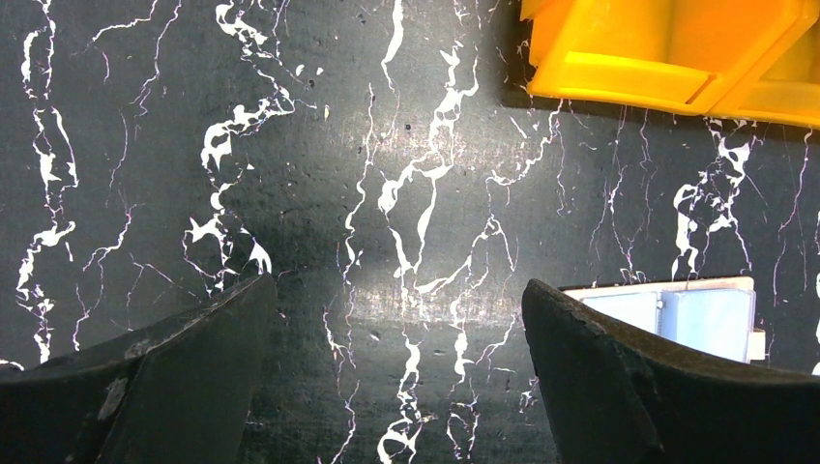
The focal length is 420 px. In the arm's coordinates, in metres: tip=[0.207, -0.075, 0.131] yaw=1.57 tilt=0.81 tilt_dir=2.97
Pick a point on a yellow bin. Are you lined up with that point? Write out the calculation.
Yellow bin: pixel (707, 43)
Spot straight below the gripper: (365, 249)
Error right in the picture ≈ 0.205 m
Error up in the picture ≈ 0.128 m
Picture right, in the arm's axes = (cos(yaw), sin(yaw)) = (cos(1.57), sin(1.57)) = (0.001, 1.000)
Picture up, in the arm's axes = (-sin(yaw), cos(yaw)) = (-1.000, 0.001)
Move = error right × picture right + error up × picture up = 0.205 × (0.001, 1.000) + 0.128 × (-1.000, 0.001) = (-0.128, 0.205) m
New position = tip + move = (0.207, -0.075) + (-0.128, 0.205) = (0.079, 0.130) m
Distance to move = √((-0.128)² + 0.205²) = 0.242 m
Lined up (within 0.02 m)? 0.242 ≥ 0.02, so no
